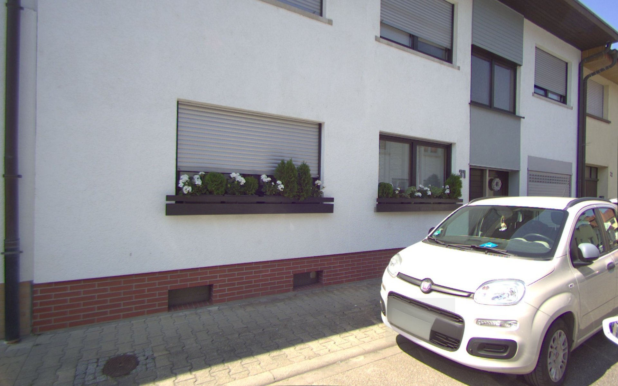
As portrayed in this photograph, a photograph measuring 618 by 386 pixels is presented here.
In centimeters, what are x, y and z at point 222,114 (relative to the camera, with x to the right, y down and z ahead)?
(-123, -107, 437)

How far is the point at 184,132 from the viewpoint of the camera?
4.08m

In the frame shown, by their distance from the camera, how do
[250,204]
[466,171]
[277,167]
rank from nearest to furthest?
[250,204], [277,167], [466,171]

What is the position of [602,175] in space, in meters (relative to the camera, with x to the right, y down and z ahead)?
(10.35, -0.68, 11.27)

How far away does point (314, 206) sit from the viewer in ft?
16.2

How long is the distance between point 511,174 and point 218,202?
24.6 ft

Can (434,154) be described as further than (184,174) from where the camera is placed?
Yes

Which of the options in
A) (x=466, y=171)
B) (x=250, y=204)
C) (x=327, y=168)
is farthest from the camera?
(x=466, y=171)

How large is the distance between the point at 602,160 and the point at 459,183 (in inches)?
329

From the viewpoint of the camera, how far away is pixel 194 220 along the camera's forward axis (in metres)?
4.02

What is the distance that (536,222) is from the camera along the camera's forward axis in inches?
178

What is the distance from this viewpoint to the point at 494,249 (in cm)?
307

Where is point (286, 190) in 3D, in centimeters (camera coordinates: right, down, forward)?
(-36, -7, 461)

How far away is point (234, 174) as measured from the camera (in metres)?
4.52

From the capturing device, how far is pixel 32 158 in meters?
3.20

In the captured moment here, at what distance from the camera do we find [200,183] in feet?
13.3

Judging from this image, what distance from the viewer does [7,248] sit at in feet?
10.1

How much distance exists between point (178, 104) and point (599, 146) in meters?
13.7

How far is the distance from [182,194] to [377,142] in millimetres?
3894

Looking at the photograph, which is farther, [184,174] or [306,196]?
[306,196]

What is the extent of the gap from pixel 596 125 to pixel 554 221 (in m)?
11.0

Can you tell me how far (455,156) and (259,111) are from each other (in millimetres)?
4434
